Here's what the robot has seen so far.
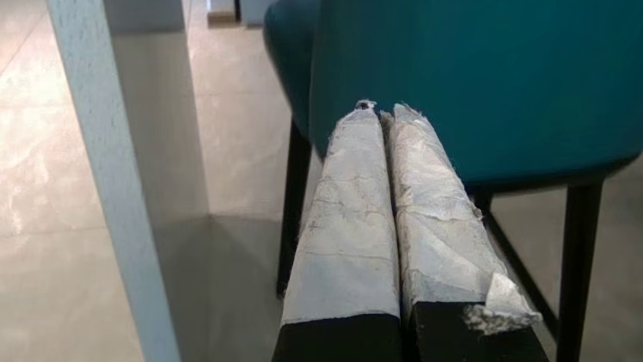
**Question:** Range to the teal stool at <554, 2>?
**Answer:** 39.0 cm

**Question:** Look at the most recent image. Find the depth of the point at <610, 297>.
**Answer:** 115.6 cm

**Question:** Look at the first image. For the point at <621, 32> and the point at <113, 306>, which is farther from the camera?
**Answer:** The point at <113, 306>

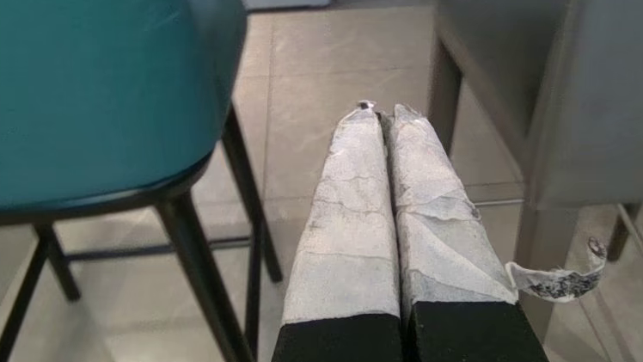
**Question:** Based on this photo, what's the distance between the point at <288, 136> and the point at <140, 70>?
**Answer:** 113.1 cm

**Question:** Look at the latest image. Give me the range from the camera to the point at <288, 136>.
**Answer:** 154.8 cm

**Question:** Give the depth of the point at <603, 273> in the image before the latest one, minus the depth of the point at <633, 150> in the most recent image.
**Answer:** 76.0 cm

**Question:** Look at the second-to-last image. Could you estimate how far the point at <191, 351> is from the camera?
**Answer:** 78.7 cm

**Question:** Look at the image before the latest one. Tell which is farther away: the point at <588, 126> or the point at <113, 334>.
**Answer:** The point at <113, 334>

